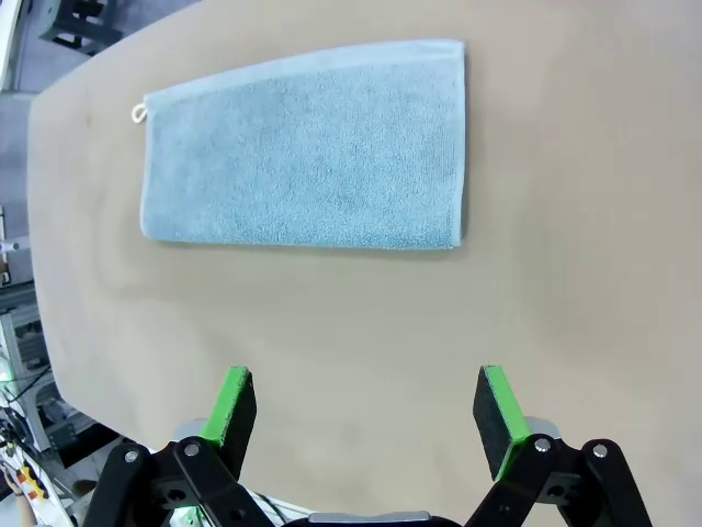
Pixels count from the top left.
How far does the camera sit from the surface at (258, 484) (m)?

The camera sees the surface at (258, 484) at a depth of 0.445 m.

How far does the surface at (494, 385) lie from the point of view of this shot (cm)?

In camera coordinates, the surface at (494, 385) has a depth of 11.7 cm.

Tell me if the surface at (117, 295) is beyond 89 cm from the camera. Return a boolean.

false

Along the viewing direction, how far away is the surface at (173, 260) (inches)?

The surface at (173, 260) is at a depth of 16.7 in.

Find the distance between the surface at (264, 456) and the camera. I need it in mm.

The distance between the lens and the surface at (264, 456) is 428 mm.

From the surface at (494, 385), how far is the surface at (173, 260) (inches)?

The estimated distance from the surface at (173, 260) to the surface at (494, 385) is 15.7 in.

